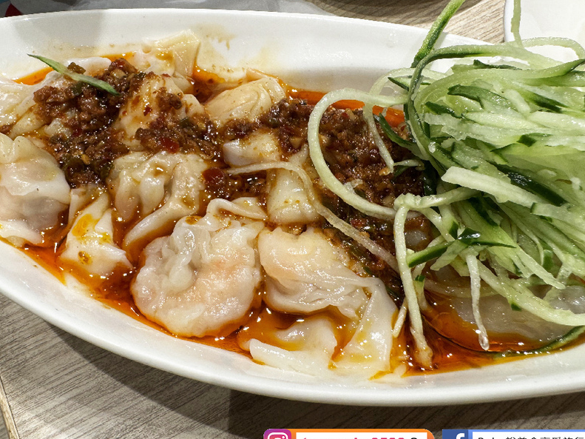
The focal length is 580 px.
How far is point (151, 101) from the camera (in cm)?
18.3
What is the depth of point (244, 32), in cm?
20.0
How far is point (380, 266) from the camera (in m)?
0.163
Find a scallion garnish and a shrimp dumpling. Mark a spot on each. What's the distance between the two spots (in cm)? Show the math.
Scallion garnish: at (77, 75), depth ~ 19.0 cm
Shrimp dumpling: at (203, 272), depth ~ 16.9 cm
Difference across the image ~ 7.5 cm
Depth difference = 19.0 - 16.9 = 2.1 cm
Straight-line distance = sqrt(difference across the image**2 + depth difference**2) = sqrt(7.5**2 + 2.1**2) = 7.8 cm
